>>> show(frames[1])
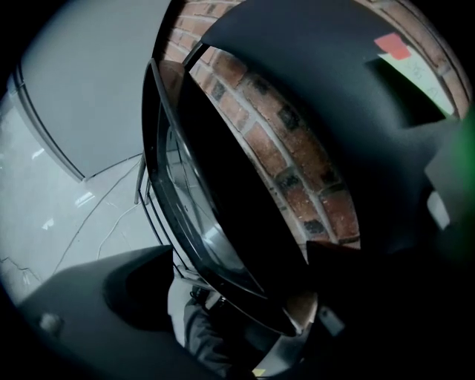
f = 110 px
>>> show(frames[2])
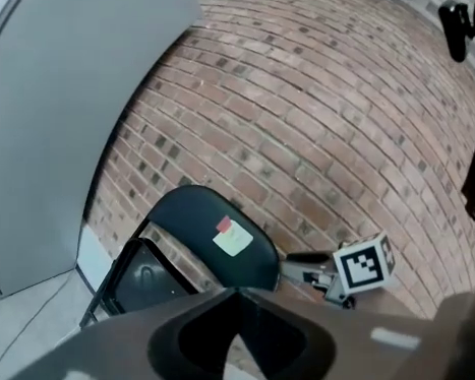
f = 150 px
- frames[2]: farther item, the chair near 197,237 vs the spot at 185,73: spot at 185,73
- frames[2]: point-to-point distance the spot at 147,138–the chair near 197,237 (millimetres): 413
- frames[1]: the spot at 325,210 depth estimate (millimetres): 175
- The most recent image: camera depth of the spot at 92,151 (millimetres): 458
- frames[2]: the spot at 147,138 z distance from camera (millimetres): 516
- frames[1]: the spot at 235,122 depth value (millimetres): 214
